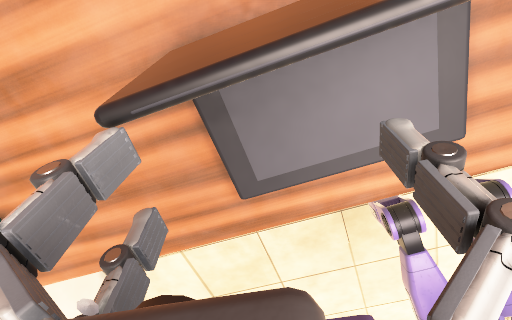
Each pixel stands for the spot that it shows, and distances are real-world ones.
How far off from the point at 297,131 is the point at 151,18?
6.79 inches

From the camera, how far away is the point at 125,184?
35.4 centimetres

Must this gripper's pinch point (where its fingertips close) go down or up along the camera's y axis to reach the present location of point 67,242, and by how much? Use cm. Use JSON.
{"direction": "down", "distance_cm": 2.8}

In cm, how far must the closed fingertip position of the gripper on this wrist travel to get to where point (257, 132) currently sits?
14.8

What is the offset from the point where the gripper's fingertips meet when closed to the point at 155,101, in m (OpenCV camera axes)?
(-0.046, -0.028, -0.023)

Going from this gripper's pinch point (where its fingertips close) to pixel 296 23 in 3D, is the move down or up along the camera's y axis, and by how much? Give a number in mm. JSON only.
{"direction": "up", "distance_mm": 68}

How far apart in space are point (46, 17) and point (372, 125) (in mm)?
322

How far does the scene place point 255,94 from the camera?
27.8cm

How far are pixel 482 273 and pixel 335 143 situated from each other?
0.241m

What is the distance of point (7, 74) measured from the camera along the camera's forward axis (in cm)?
28.3

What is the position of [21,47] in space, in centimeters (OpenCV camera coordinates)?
(-22.0, -10.5, 27.0)

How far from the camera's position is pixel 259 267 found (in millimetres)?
1570

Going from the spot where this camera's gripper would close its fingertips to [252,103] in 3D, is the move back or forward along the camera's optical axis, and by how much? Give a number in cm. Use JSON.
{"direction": "forward", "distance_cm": 12.9}

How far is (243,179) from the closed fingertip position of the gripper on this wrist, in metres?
0.181

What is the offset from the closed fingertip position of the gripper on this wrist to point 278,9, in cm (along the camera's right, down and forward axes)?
(1.7, -12.1, 7.5)

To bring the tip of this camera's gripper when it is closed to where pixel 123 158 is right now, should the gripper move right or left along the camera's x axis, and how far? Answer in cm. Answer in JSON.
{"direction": "left", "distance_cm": 6.2}

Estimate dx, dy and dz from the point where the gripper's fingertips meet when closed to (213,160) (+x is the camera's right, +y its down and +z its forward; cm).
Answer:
(-5.0, 0.0, 18.2)

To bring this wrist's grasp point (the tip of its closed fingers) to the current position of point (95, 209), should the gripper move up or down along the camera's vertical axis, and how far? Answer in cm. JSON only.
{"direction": "down", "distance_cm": 1.9}

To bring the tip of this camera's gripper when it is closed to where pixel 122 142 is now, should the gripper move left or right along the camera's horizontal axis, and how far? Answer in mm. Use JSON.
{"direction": "left", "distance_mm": 62}

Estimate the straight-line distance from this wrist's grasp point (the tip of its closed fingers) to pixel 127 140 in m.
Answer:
0.065
